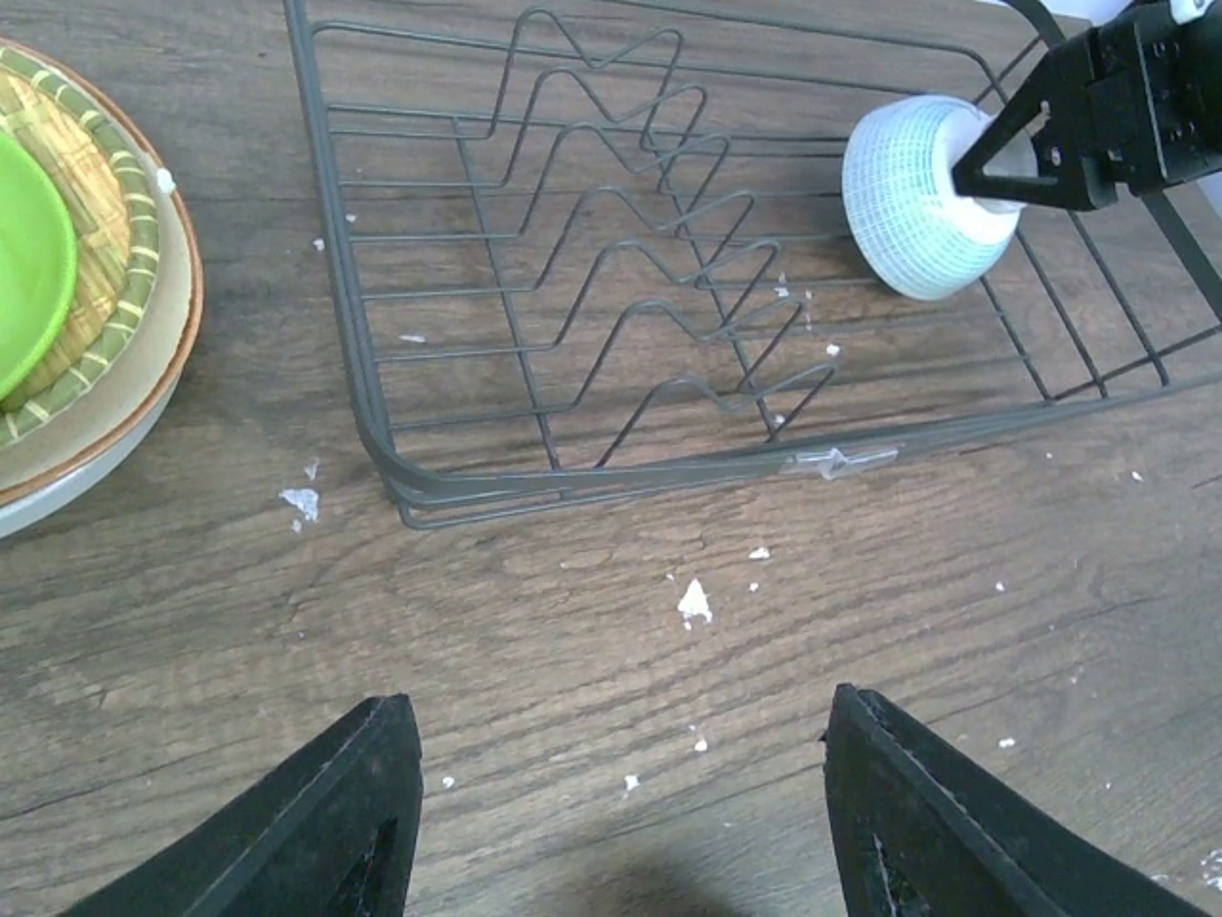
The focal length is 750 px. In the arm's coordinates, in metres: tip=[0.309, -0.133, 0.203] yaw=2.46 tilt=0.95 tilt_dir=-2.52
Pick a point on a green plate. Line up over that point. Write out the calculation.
Green plate: at (35, 224)
Where the gripper would land: (434, 802)
Offset right in the picture: about -0.152 m
Offset up in the picture: about 0.168 m
Picture right, in the arm's axes = (cos(yaw), sin(yaw)) = (cos(2.46), sin(2.46)) = (-0.777, 0.630)
Picture up, in the arm's axes = (-sin(yaw), cos(yaw)) = (-0.630, -0.777)
Move = offset right * picture right + offset up * picture up = -0.152 * (-0.777, 0.630) + 0.168 * (-0.630, -0.777) = (0.012, -0.226) m
New position = tip + move = (0.309, -0.133) + (0.012, -0.226) = (0.321, -0.359) m
Distance to move = sqrt(0.012^2 + (-0.226)^2) = 0.226 m
Lined up before moving (within 0.02 m)? 0.226 >= 0.02, so no
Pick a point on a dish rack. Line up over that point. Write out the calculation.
Dish rack: at (604, 291)
Where the gripper would land: (434, 802)
Offset right in the picture: about 0.059 m
Offset up in the picture: about 0.233 m
Picture right, in the arm's axes = (cos(yaw), sin(yaw)) = (cos(2.46), sin(2.46)) = (-0.777, 0.630)
Picture up, in the arm's axes = (-sin(yaw), cos(yaw)) = (-0.630, -0.777)
Move = offset right * picture right + offset up * picture up = 0.059 * (-0.777, 0.630) + 0.233 * (-0.630, -0.777) = (-0.193, -0.144) m
New position = tip + move = (0.309, -0.133) + (-0.193, -0.144) = (0.116, -0.277) m
Distance to move = sqrt((-0.193)^2 + (-0.144)^2) = 0.241 m
Lined up before moving (within 0.02 m)? 0.241 >= 0.02, so no
